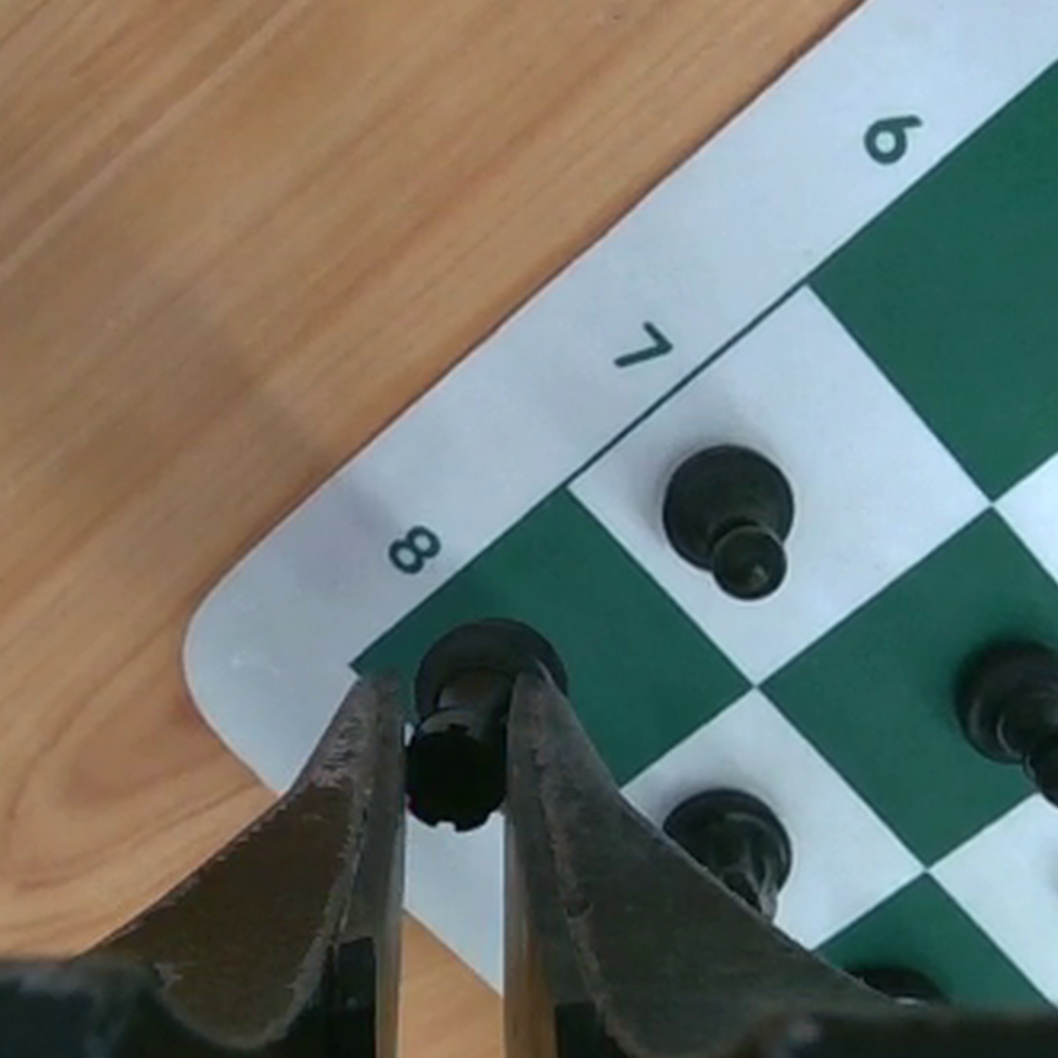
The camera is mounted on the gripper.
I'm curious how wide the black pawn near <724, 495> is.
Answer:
About 1.5 centimeters.
